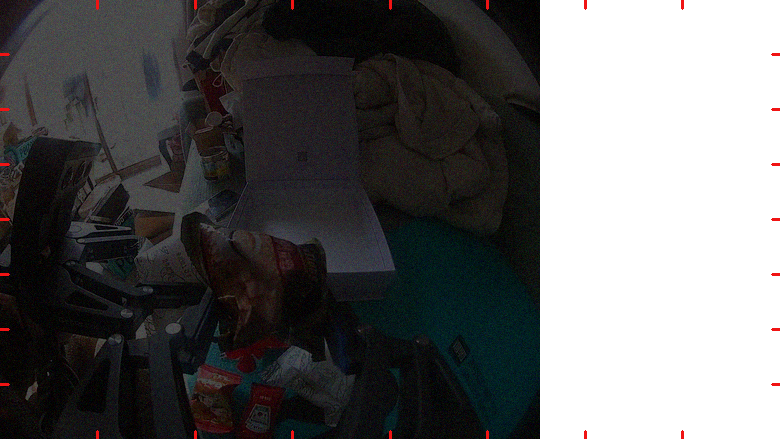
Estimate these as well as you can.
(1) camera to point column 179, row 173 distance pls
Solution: 127.0 cm
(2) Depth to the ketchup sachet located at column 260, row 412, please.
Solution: 15.8 cm
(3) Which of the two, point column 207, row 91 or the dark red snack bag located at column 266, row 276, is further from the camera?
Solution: point column 207, row 91
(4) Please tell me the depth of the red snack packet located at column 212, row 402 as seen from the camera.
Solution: 15.7 cm
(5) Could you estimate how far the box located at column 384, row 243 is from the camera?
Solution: 24.4 cm
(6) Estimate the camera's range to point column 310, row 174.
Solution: 38.1 cm
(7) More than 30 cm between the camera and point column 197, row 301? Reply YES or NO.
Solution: NO
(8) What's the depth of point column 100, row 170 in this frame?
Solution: 179.6 cm
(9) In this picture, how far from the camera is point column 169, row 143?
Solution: 120.8 cm
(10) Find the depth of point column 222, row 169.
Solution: 51.2 cm
